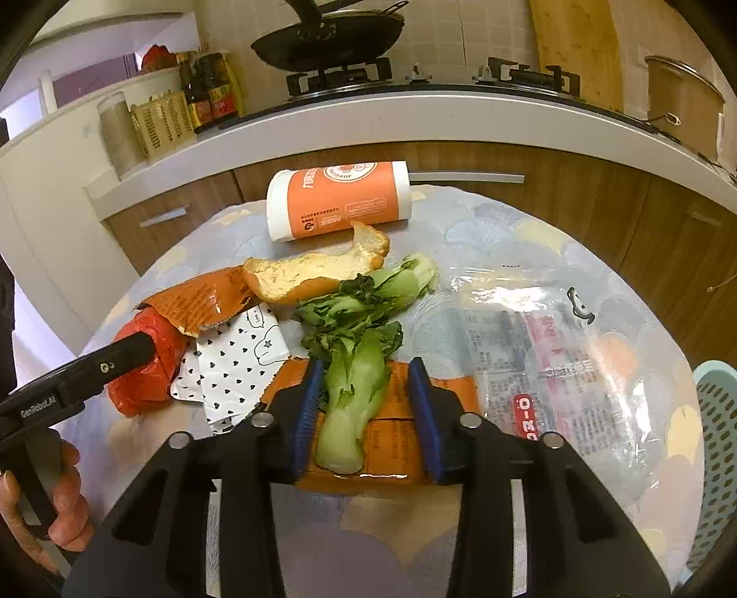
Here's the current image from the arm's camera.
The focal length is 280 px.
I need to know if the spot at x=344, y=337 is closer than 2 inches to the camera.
No
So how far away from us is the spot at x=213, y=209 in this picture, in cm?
37.0
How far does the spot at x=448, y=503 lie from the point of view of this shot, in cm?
10.1
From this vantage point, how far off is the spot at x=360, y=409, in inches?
3.9
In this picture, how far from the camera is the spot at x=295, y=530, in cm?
9.8
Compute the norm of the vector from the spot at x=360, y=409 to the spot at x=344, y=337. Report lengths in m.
0.040
